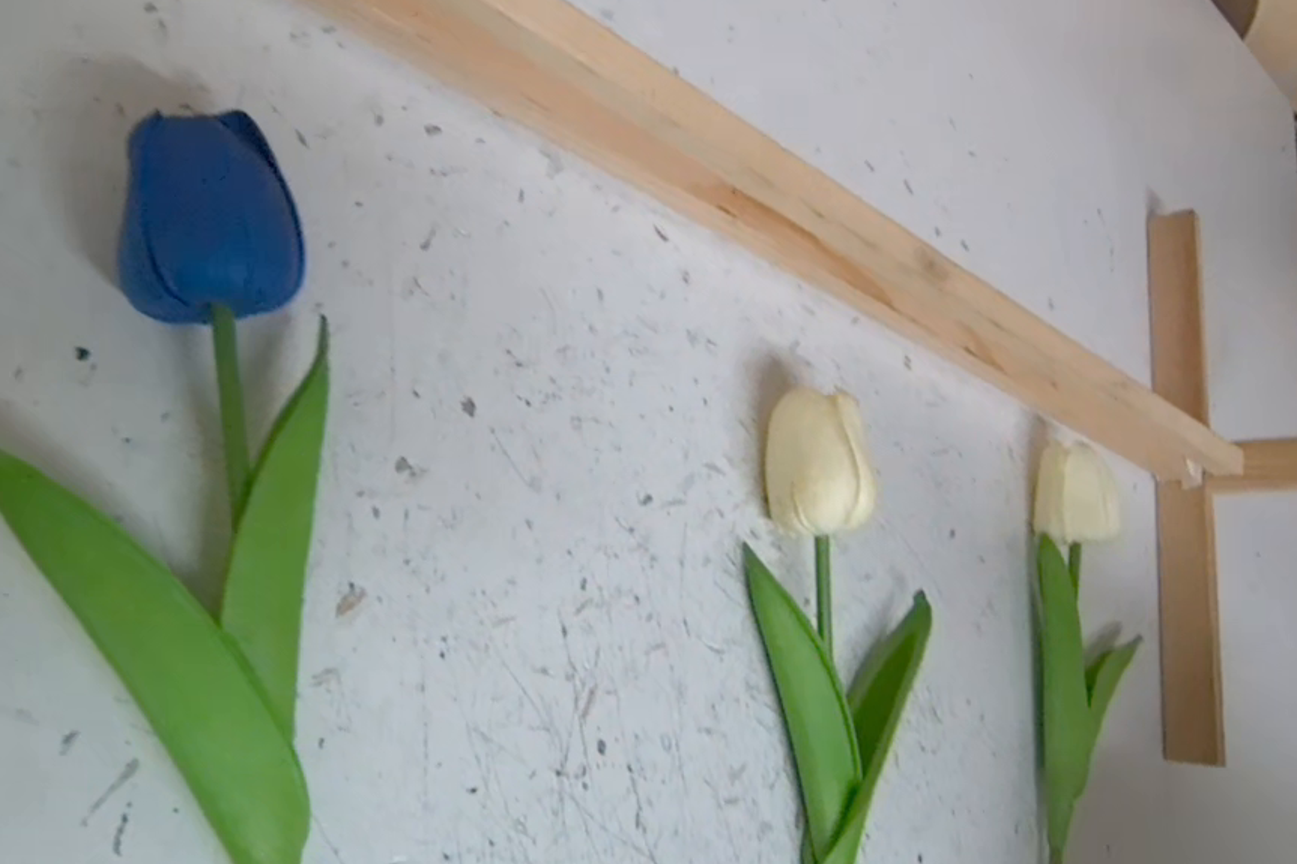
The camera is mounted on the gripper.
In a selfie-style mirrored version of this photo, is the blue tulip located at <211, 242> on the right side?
Yes

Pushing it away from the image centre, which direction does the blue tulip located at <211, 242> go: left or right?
Left

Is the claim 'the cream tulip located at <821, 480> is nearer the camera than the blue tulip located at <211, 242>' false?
Yes

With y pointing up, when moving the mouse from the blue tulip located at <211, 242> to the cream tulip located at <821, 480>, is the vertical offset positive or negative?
Negative

